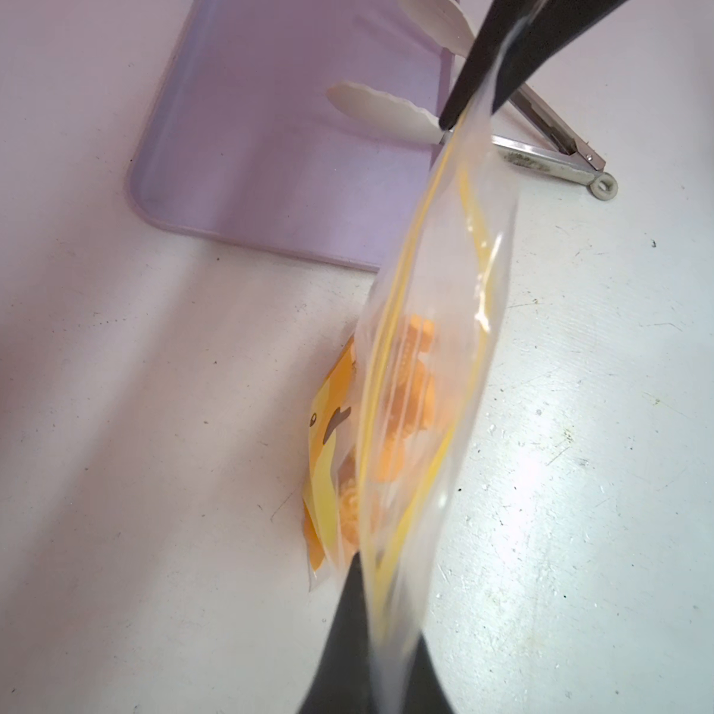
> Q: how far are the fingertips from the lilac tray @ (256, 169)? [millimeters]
291 mm
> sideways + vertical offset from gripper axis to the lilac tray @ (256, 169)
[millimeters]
left 87 mm / up 66 mm
